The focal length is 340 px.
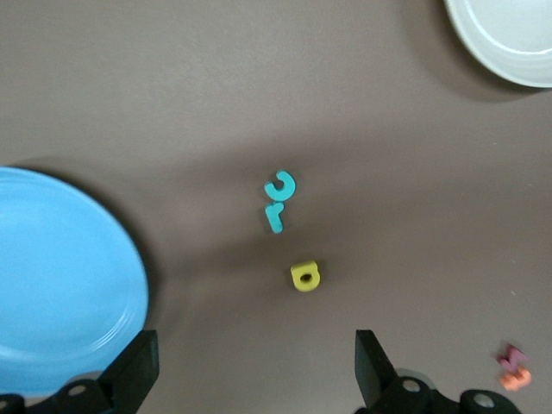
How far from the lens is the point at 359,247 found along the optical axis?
0.306 m

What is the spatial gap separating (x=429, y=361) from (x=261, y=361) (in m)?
0.178

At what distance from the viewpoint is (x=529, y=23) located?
26.3 cm

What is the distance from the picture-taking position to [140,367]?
0.428 feet

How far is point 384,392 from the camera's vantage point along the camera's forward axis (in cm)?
10.3

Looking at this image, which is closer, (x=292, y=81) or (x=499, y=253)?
(x=292, y=81)

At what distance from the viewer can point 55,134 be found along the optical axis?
25.3 centimetres

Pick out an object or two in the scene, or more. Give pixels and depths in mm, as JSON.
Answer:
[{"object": "blue plate", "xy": [59, 285], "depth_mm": 279}]

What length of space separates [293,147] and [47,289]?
0.239 m

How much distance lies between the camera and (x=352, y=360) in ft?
1.115

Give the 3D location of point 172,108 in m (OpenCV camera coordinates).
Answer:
(-0.082, -0.079, 0.258)

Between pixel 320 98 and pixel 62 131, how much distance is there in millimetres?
201

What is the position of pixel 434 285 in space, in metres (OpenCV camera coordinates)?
(0.152, 0.074, 0.326)

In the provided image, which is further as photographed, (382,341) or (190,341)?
(382,341)

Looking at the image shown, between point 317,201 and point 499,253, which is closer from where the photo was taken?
point 317,201

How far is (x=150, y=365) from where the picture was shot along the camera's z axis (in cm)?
14.2

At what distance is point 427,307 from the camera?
0.332 meters

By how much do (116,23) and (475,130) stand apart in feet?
0.980
